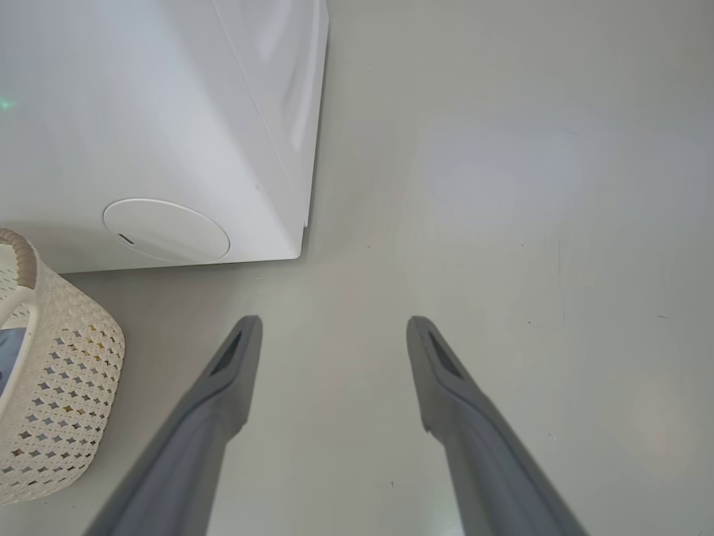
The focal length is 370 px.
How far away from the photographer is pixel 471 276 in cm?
34.0

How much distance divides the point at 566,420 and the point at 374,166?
0.296 m

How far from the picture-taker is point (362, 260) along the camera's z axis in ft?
1.193

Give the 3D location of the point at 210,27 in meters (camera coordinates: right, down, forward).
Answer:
(-0.078, -0.129, 0.185)

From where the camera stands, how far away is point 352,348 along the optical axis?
325 mm

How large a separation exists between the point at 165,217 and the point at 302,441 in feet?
0.713

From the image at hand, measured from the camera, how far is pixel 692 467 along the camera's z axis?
0.840 feet

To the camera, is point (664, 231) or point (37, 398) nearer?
point (37, 398)

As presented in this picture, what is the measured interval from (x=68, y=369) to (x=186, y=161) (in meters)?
0.196

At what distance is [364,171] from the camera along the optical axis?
414 millimetres

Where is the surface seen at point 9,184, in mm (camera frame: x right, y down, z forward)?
(-261, -63, 242)

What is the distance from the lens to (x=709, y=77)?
40.2 centimetres

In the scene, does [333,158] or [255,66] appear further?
[333,158]

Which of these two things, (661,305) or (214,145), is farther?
(661,305)

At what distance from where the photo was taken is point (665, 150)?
0.370 m

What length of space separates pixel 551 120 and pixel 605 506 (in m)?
0.356

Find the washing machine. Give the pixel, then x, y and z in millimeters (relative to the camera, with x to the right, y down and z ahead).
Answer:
(70, 112), at (-164, -90, 189)

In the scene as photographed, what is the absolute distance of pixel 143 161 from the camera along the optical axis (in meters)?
0.228
